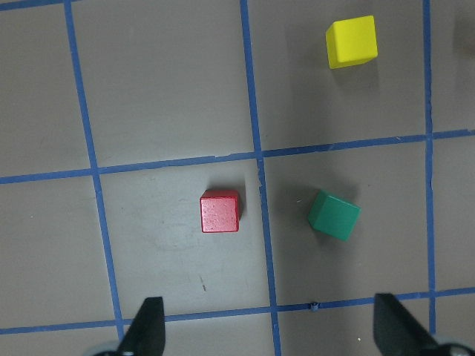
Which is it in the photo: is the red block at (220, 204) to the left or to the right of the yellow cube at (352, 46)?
Left.

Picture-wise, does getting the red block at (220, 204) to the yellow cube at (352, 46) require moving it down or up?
Up.

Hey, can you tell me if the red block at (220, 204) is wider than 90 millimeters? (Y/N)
N.

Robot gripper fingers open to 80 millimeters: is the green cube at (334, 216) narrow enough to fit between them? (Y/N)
Y.

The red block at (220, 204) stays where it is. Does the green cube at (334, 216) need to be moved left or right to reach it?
Left.

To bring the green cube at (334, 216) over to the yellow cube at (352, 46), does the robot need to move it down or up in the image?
Up.

